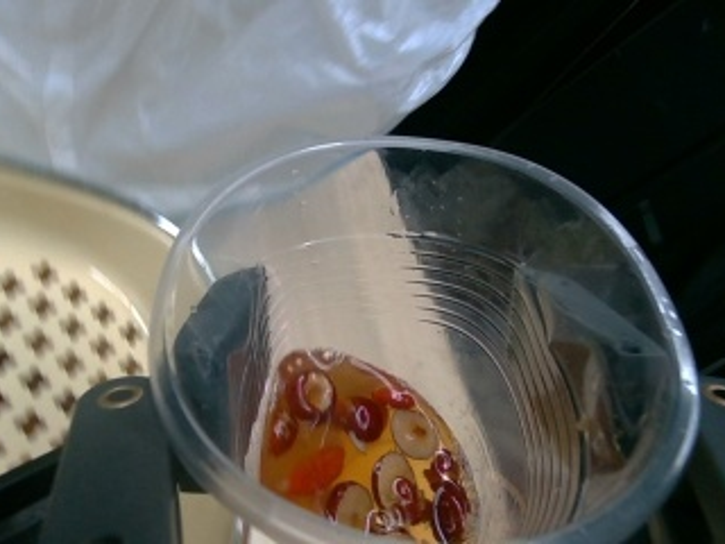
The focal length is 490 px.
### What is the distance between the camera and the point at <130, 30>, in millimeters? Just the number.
169

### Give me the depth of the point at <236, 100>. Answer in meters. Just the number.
0.189

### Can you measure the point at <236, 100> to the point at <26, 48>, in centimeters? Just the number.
7.8

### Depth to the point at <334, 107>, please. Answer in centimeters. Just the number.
19.6

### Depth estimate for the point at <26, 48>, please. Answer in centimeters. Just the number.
17.5

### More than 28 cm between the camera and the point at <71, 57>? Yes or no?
no

